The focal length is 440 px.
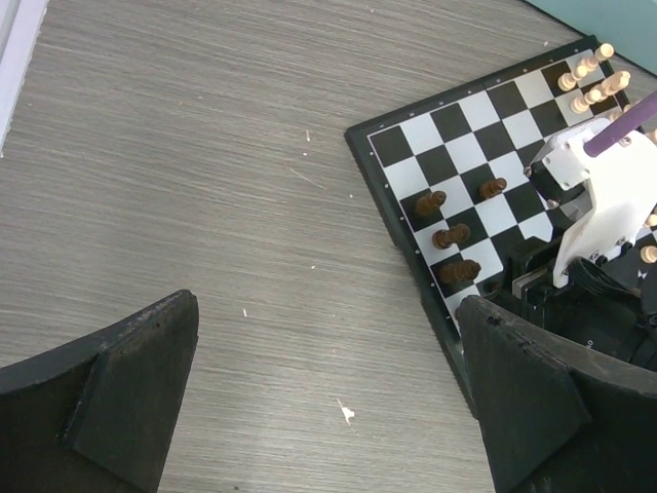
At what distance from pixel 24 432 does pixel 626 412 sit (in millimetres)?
89

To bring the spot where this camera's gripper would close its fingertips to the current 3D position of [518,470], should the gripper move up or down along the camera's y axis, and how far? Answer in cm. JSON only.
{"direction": "down", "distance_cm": 3.3}

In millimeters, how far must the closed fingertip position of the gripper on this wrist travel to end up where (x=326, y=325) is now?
237

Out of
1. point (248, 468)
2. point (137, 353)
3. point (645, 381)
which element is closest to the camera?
point (645, 381)

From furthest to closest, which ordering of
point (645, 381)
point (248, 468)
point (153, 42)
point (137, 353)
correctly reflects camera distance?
point (153, 42), point (248, 468), point (137, 353), point (645, 381)

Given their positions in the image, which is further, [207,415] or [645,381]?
[207,415]

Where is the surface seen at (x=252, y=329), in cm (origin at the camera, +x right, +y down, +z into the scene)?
(-6.4, 6.9, 37.2)

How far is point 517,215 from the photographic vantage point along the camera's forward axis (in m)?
0.403

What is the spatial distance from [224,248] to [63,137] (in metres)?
0.163

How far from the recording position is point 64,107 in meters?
0.376

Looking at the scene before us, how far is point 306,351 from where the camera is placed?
0.376 metres

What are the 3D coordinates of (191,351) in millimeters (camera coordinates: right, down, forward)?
(-44, 34, 143)

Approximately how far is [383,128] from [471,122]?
0.085 m

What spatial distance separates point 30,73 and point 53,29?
0.146ft

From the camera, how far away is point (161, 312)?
120mm

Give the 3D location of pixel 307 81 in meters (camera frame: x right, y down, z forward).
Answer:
(-0.019, -0.152, 0.409)

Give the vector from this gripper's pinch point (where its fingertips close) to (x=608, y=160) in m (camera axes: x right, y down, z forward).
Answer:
(0.128, -0.058, 0.050)

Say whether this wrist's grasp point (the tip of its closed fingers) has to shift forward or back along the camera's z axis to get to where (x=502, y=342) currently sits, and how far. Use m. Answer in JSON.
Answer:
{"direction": "back", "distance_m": 0.040}

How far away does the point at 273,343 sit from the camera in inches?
14.70

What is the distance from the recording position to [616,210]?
20.5 cm

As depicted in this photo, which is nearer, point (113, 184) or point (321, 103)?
point (113, 184)

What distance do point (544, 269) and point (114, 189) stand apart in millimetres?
331

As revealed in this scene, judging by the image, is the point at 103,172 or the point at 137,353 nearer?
the point at 137,353

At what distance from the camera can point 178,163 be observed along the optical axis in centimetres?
38.3

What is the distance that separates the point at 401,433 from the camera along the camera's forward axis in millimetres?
378

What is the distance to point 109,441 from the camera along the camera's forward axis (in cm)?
9.1

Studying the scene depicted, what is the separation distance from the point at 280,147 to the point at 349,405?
23.2 centimetres
